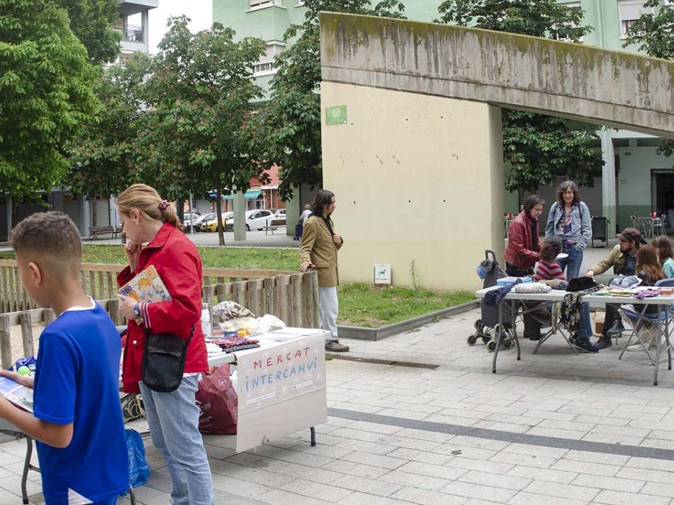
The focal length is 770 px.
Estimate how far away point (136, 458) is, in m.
4.984
